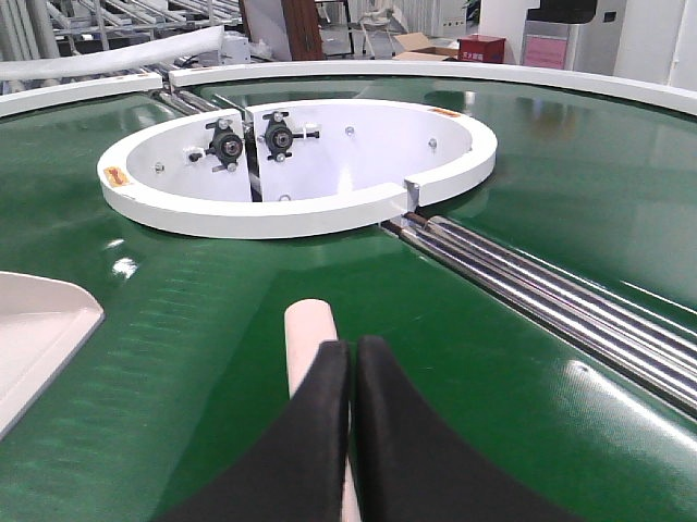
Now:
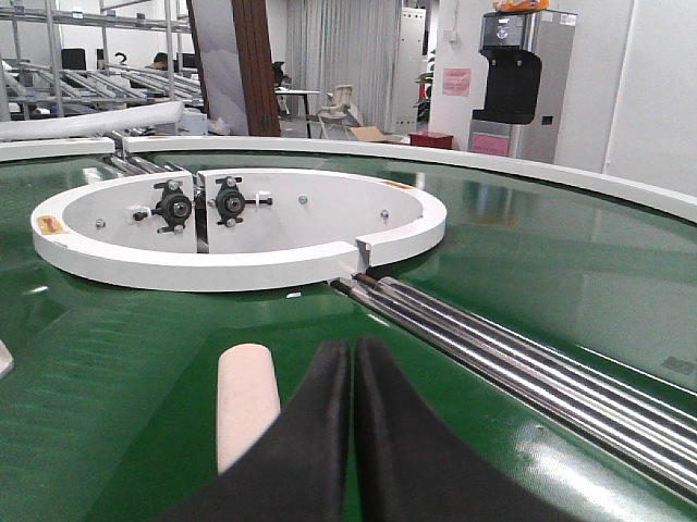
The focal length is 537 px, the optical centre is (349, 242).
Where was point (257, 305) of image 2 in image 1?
[313, 249]
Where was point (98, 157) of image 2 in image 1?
[147, 93]
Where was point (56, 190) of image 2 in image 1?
[114, 135]
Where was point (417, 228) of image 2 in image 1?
[466, 164]
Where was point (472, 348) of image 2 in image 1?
[520, 289]
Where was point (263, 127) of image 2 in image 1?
[304, 48]
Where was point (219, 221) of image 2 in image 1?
[269, 156]
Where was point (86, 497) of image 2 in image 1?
[182, 434]
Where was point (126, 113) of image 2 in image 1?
[169, 43]
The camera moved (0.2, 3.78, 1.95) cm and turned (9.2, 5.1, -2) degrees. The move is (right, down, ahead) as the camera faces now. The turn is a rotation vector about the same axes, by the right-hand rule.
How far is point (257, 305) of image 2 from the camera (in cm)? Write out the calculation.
In image 1: (313, 249)
Lens distortion: small
Corrected for the turn = (313, 249) rotated by (-9.2, -5.1, 2) degrees = (262, 335)
Parallax in y = 335 - 305 = 30 px
Pixels from centre = 335 - 242 = 93 px
Depth = (focal length × move down - pixels from centre × move ahead) / parallax = (537 × 3.78 - 93 × 1.95) / 30 = (2029.86 - 181.35) / 30 = 1848.51 / 30 = 61.6 cm
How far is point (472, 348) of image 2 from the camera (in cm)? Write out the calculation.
In image 1: (520, 289)
Lens distortion: small
Corrected for the turn = (520, 289) rotated by (-9.2, -5.1, 2) degrees = (469, 381)
Parallax in y = 381 - 348 = 33 px
Pixels from centre = 381 - 242 = 139 px
Depth = (focal length × move down - pixels from centre × move ahead) / parallax = (537 × 3.78 - 139 × 1.95) / 33 = (2029.86 - 271.05) / 33 = 1758.81 / 33 = 53.3 cm
